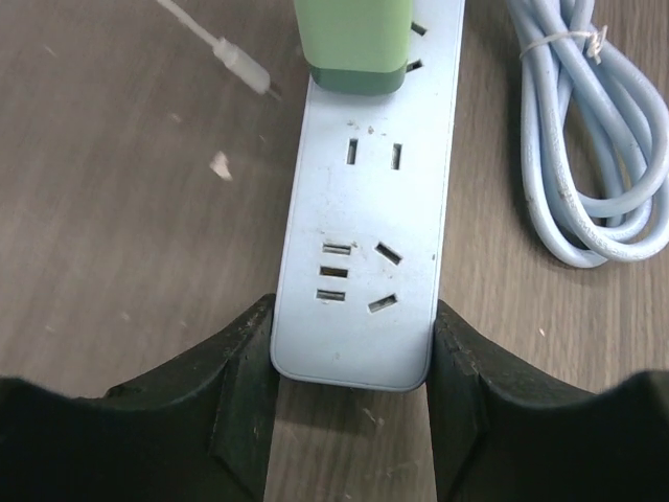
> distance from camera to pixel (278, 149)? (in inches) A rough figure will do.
7 in from the camera.
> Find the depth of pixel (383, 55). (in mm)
The depth is 112 mm.
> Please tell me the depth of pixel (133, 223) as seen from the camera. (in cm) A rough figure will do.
It's about 16 cm away.
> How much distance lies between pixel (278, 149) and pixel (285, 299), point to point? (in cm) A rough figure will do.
Around 8 cm.
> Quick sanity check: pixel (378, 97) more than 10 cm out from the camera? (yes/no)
yes
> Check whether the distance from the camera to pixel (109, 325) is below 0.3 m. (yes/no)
yes
